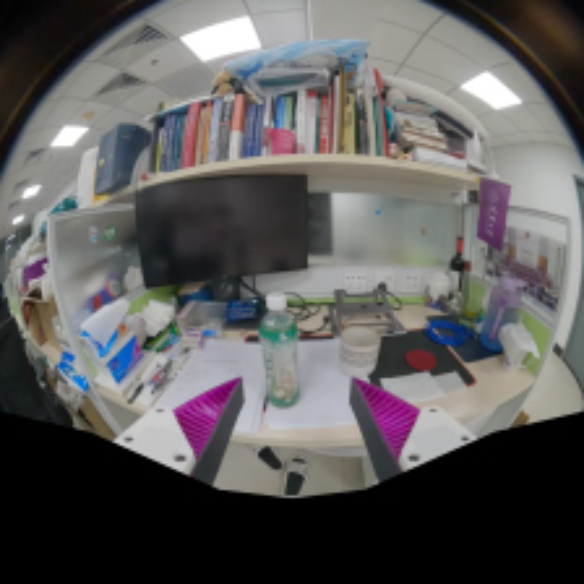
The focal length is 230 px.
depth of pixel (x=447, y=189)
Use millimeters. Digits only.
666
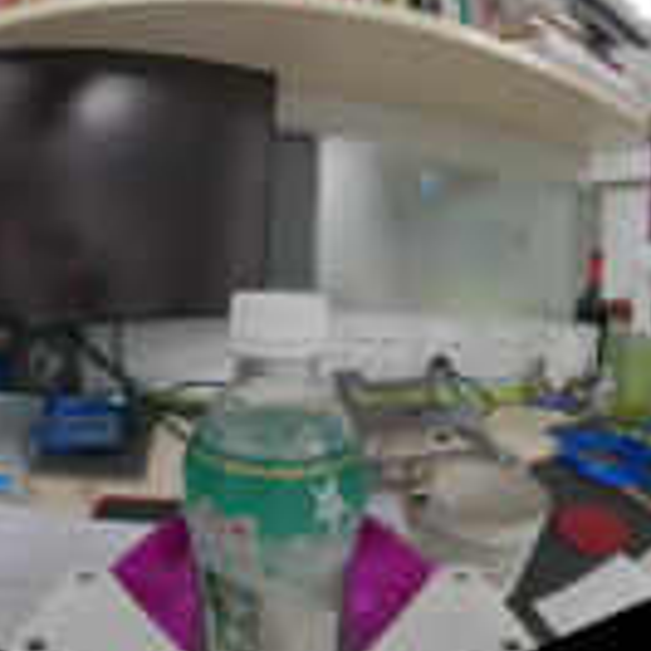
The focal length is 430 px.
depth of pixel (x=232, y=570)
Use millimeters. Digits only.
99
